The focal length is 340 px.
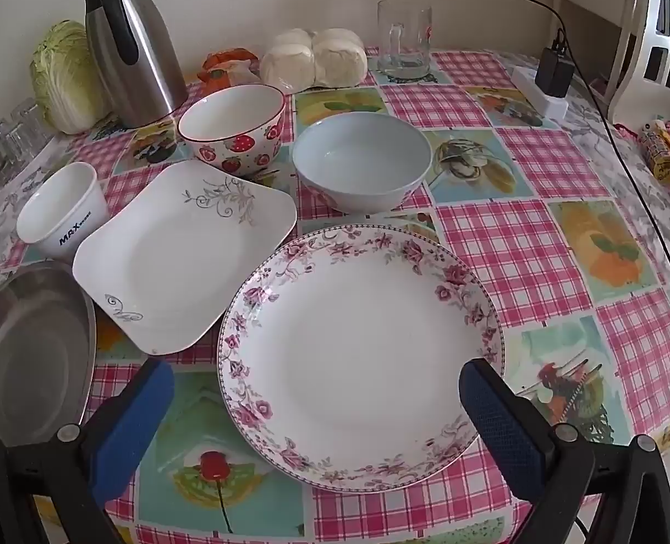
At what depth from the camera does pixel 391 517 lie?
16.0 centimetres

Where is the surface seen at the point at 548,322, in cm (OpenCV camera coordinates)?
(17.0, 4.0, 22.7)

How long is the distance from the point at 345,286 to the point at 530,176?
24.6 cm

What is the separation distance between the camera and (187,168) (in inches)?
12.08

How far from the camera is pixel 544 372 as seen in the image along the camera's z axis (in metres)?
0.206

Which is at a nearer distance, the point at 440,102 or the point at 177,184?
the point at 177,184

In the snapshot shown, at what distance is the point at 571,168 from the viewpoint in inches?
12.76

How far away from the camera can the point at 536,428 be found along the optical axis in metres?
0.065

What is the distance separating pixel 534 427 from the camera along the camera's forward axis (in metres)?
0.066

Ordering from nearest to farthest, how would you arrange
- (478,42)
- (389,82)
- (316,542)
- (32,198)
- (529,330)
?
(316,542) → (529,330) → (32,198) → (389,82) → (478,42)

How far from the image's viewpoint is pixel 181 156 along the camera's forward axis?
0.366 meters

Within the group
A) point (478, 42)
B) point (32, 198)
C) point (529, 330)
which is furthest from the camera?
point (478, 42)

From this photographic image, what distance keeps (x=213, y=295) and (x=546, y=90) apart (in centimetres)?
50.8

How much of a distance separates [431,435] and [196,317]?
17.5 cm

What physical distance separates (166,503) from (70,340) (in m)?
0.176

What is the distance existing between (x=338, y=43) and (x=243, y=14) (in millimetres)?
264

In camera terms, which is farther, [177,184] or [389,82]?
[389,82]

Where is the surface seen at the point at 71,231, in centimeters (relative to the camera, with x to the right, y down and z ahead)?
(-25.4, -3.8, 25.2)

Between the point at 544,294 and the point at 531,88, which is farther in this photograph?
the point at 531,88

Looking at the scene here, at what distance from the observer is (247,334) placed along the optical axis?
22.1 cm

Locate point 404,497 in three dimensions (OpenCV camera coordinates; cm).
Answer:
(4.4, 13.5, 16.7)

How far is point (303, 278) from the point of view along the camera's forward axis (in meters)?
0.250

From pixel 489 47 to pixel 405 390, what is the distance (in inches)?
28.71
